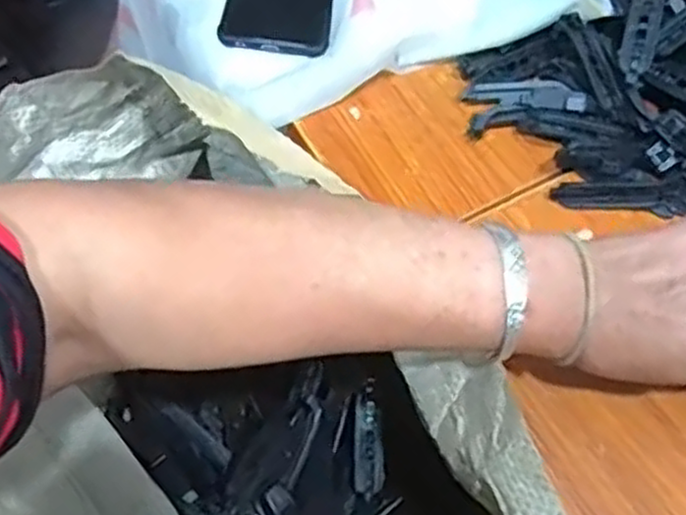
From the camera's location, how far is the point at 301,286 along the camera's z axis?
1.006ft

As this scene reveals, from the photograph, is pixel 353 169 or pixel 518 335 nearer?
pixel 518 335

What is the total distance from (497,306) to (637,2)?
24.2 cm

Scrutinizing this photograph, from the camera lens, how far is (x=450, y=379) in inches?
15.56

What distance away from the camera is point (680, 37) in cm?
44.3

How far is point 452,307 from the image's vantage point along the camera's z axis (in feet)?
1.076

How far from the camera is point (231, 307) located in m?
0.300

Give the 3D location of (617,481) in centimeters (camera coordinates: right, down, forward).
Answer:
(13.9, 11.2, 38.9)

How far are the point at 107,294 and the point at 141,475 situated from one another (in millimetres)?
211

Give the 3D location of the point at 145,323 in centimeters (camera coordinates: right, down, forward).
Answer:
(-7.3, 2.4, 28.8)

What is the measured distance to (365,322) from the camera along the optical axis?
0.323m

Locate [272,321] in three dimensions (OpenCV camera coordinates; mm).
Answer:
(-28, 26, 312)

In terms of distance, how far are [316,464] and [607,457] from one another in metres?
0.201

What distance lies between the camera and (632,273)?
0.352 m

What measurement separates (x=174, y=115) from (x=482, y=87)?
21.2 cm

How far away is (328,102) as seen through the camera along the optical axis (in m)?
0.491

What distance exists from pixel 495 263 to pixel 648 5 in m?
0.227

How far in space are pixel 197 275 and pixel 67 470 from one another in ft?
0.714

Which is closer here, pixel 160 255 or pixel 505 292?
pixel 160 255

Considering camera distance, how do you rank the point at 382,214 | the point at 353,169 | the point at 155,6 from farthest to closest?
the point at 155,6, the point at 353,169, the point at 382,214

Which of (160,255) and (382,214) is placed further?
(382,214)

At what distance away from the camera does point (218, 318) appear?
0.987ft

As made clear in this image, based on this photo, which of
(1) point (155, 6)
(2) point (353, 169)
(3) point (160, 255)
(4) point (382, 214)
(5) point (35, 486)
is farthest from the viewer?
(1) point (155, 6)
